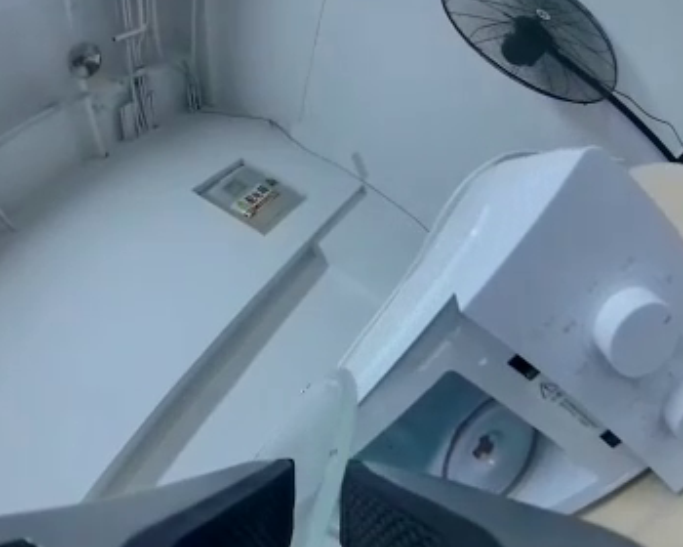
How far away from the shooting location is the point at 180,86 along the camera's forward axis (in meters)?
1.957

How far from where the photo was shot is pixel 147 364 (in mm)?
1004

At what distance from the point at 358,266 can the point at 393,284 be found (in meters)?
0.223

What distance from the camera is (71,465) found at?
2.240 ft

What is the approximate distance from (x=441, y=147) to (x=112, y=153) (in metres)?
2.118

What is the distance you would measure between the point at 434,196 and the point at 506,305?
187.5cm

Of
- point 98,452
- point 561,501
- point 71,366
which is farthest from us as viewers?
point 71,366

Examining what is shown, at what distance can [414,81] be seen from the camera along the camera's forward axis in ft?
4.917

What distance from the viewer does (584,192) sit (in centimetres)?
10.5

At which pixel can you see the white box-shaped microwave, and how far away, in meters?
(574, 247), 0.112 meters

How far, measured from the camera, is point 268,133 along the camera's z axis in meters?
2.126

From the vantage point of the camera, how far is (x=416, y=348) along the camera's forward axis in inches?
7.28

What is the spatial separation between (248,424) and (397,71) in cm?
194.2

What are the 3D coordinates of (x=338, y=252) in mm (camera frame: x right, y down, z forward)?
(-16, -119, 1693)

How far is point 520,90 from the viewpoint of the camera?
1264mm

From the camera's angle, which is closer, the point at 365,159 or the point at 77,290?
the point at 77,290

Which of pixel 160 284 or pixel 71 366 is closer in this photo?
pixel 71 366

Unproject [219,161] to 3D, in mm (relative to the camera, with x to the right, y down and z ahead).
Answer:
(-787, -756, 1824)
